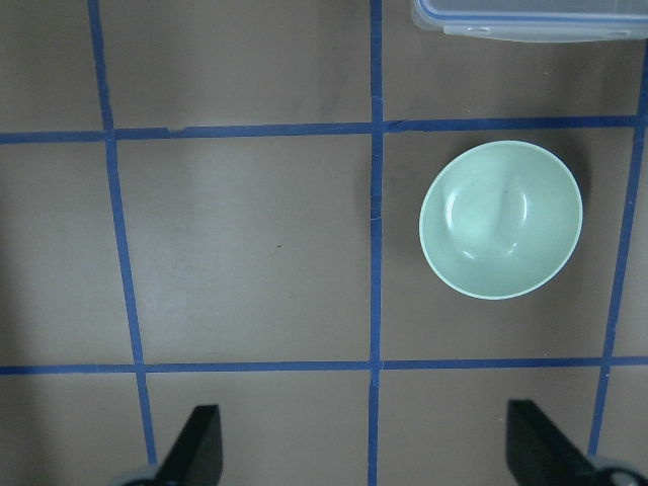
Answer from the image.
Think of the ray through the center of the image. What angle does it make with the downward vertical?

about 15 degrees

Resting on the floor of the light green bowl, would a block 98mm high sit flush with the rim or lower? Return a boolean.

false

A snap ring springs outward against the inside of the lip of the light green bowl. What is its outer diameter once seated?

about 126mm

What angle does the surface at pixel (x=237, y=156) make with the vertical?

about 90 degrees

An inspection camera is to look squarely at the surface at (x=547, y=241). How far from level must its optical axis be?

about 25 degrees

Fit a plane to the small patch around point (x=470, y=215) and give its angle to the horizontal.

about 1 degree

